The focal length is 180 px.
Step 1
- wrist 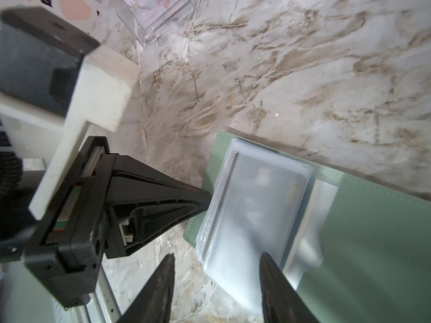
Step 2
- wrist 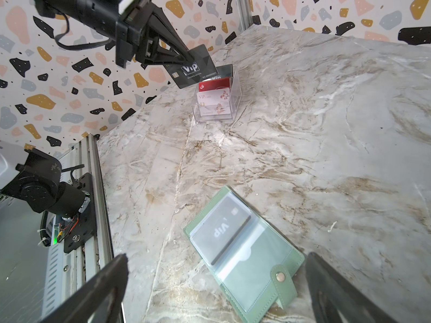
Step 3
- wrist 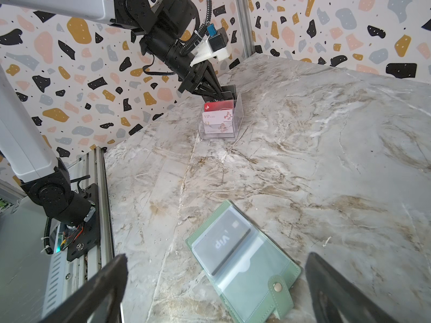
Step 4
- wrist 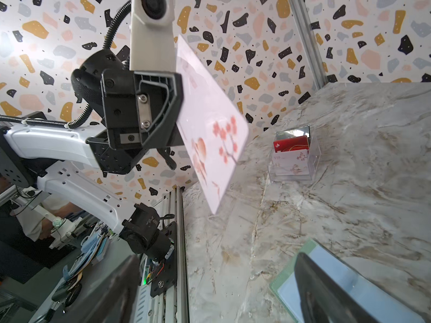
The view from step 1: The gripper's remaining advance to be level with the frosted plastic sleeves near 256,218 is 0.03 metres.
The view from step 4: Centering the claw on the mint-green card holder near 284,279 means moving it 0.11 metres right and 0.20 metres down.
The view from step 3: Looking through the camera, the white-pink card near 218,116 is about 0.46 metres away.
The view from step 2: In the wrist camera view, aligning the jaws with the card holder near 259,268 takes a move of 0.06 metres right and 0.14 metres down.
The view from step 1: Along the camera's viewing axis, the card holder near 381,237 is 0.10 metres out.
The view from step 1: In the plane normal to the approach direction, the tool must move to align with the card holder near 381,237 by 0.09 metres right and 0.01 metres up.
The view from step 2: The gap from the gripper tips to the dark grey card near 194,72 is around 0.29 metres.
